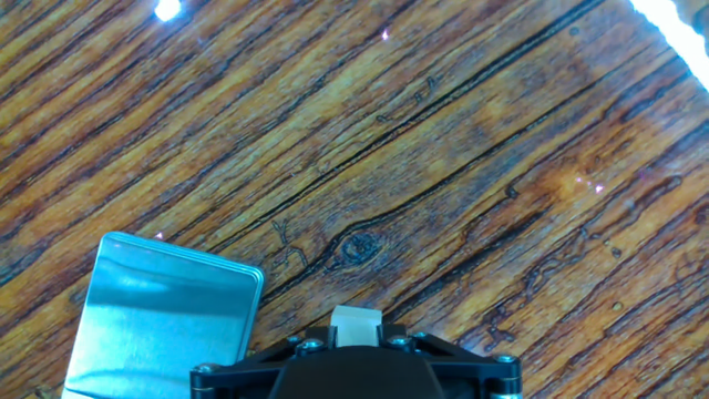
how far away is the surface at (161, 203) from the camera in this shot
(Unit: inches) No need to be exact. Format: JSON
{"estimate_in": 13}
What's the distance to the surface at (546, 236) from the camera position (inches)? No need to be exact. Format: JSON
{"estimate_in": 12}
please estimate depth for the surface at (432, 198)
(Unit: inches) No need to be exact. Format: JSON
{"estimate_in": 12}
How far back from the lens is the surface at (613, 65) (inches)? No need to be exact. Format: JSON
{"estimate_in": 12}
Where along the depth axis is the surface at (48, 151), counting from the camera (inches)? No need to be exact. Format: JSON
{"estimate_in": 13}
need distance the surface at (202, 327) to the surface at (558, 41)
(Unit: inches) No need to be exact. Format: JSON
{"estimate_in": 11}
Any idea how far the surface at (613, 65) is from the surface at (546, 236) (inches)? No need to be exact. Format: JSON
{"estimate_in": 4}
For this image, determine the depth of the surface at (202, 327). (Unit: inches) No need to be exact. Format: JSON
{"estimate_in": 12}
